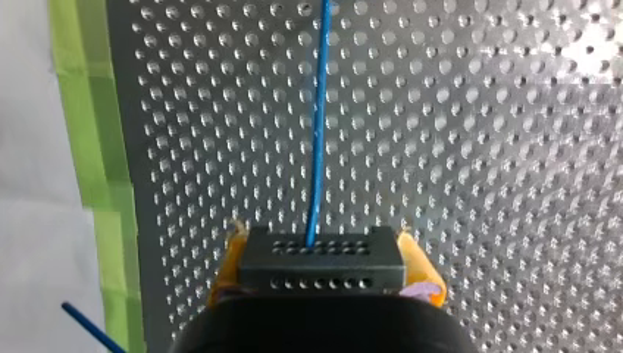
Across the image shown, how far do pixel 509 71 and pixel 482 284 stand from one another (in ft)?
0.541

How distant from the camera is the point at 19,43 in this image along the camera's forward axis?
14.08 inches

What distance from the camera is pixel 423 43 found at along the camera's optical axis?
307 mm

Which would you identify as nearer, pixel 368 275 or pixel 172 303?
pixel 368 275

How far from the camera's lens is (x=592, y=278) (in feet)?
1.111

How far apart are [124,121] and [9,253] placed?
197 millimetres

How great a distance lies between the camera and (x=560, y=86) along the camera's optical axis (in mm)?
301

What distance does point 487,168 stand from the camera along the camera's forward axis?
0.326 m

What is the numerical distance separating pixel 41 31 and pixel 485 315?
42.3 cm

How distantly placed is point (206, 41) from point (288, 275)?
0.883 ft

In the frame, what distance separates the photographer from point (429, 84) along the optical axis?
0.317 meters

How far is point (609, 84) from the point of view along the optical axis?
296mm

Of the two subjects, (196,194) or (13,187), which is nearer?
(196,194)

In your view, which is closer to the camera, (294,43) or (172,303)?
(294,43)

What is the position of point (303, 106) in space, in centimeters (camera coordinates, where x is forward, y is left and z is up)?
(33.4, 0.8, 6.2)

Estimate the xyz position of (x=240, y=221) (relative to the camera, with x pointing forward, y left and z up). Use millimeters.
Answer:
(372, 62, -27)

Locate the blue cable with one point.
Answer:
[316, 133]

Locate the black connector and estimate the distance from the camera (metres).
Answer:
[321,269], 0.108 metres

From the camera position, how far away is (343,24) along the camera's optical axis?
31.2cm
